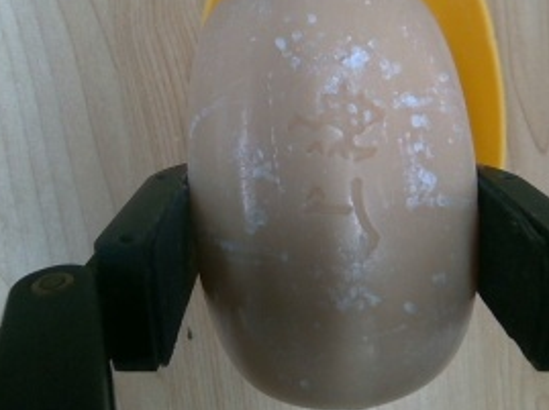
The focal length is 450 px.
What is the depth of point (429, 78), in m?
0.08
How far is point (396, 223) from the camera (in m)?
0.07
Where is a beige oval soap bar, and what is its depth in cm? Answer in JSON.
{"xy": [333, 168], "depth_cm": 7.2}
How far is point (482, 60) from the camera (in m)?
0.12
